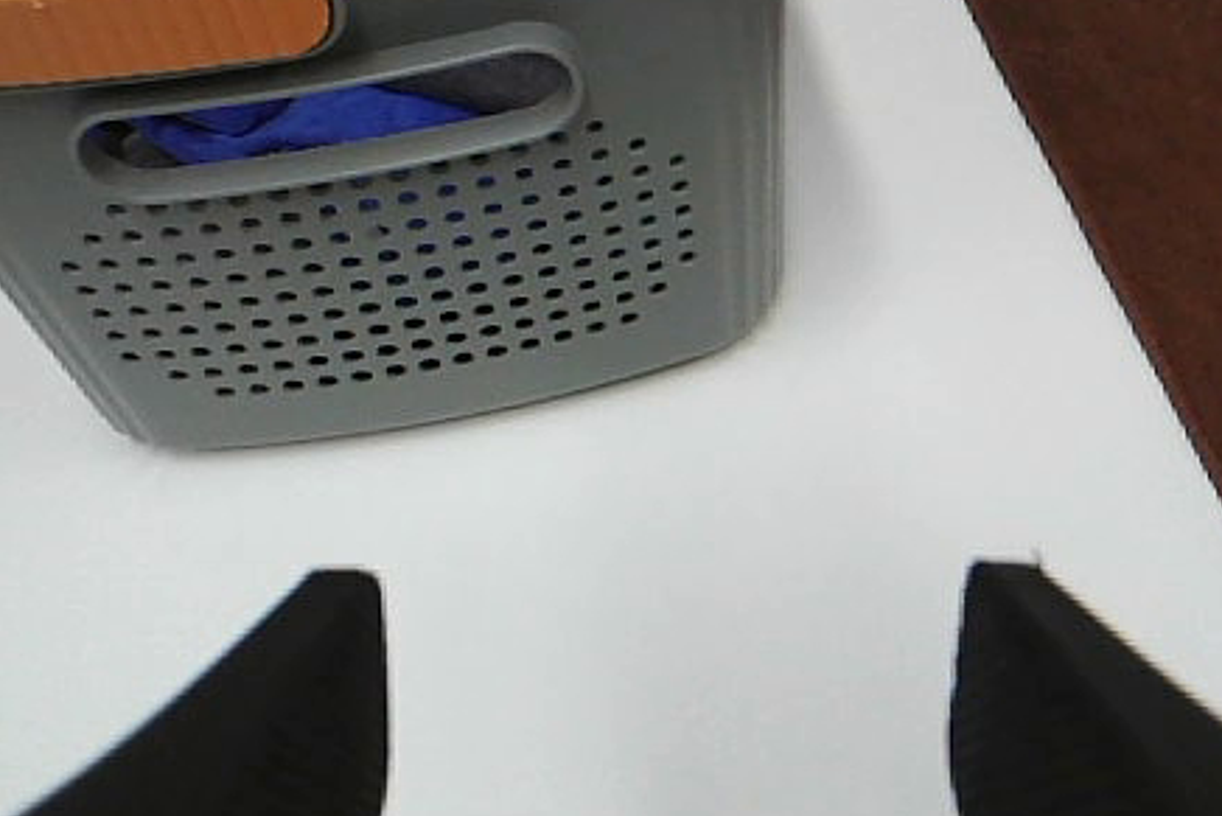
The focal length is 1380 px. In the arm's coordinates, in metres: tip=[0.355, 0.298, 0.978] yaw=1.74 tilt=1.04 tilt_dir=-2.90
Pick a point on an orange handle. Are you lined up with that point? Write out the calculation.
Orange handle: pixel (93, 23)
Going straight down, the gripper lands: below the picture
Gap right in the picture: about -0.126 m
Gap up in the picture: about 0.176 m
Picture right, in the arm's axes = (cos(yaw), sin(yaw)) = (cos(1.74), sin(1.74)) = (-0.168, 0.986)
Picture up, in the arm's axes = (-sin(yaw), cos(yaw)) = (-0.986, -0.168)
Move = gap right * picture right + gap up * picture up = -0.126 * (-0.168, 0.986) + 0.176 * (-0.986, -0.168) = (-0.152, -0.154) m
Goal = tip + move = (0.355, 0.298) + (-0.152, -0.154) = (0.203, 0.144) m
Distance to move = sqrt((-0.152)^2 + (-0.154)^2) = 0.216 m
Lined up (within 0.02 m)? 0.216 >= 0.02, so no
